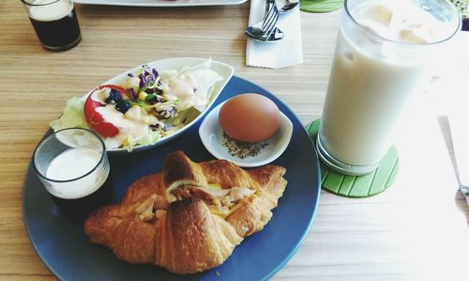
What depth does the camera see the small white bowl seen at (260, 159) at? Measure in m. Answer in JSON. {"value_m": 0.585}
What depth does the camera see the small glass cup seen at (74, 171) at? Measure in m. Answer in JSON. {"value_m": 0.527}
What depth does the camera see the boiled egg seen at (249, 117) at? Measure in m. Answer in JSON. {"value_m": 0.580}
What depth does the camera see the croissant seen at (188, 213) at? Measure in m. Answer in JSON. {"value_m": 0.497}
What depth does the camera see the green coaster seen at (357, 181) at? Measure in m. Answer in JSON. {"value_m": 0.579}
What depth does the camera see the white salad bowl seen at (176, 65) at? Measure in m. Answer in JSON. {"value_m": 0.640}
